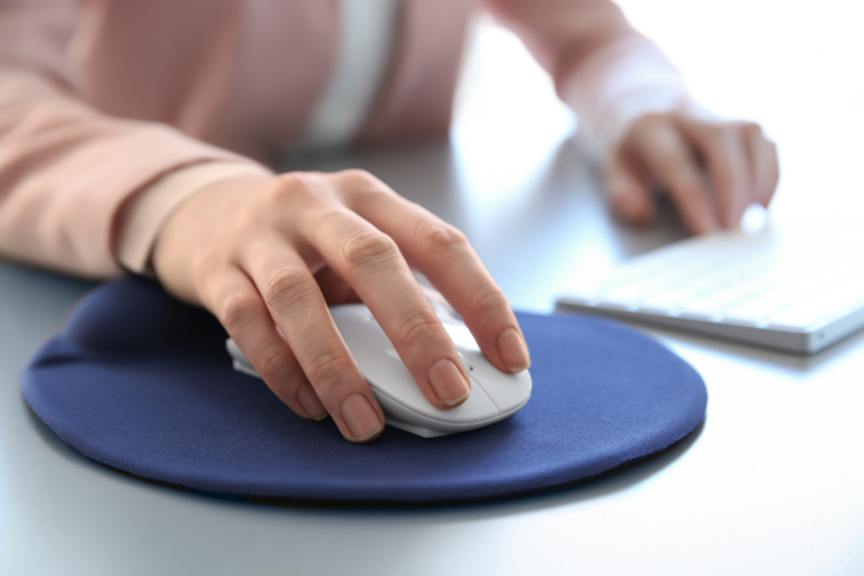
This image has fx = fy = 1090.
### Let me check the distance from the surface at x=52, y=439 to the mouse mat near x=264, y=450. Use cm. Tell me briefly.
Straight line: 7.7 cm.

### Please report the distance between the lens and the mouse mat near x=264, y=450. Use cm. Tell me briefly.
The camera is 35.2 cm from the mouse mat near x=264, y=450.

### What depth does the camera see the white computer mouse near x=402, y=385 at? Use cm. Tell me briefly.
Its depth is about 36.2 cm.

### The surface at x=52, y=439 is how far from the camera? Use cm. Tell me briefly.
Roughly 36.9 cm from the viewpoint.

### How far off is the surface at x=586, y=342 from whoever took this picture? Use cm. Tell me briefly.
43.9 cm or so.

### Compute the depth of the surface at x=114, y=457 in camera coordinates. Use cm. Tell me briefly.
34.8 cm.

